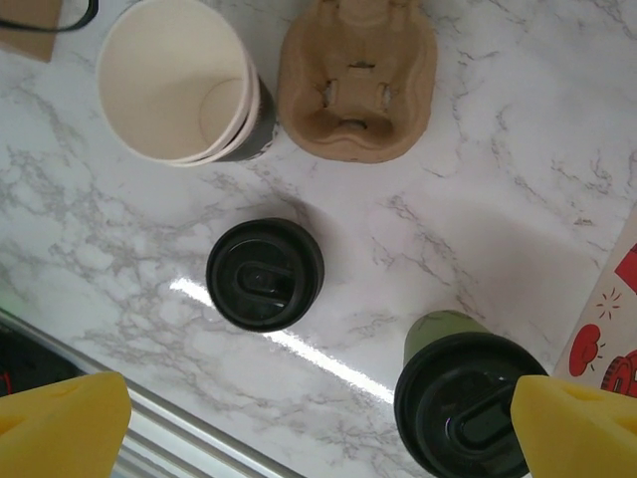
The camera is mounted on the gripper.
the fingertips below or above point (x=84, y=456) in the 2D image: above
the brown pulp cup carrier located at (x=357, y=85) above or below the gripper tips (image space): above
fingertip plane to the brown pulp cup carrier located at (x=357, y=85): 25.9 centimetres
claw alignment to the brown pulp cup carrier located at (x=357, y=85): right 2.7 centimetres, up 5.6 centimetres
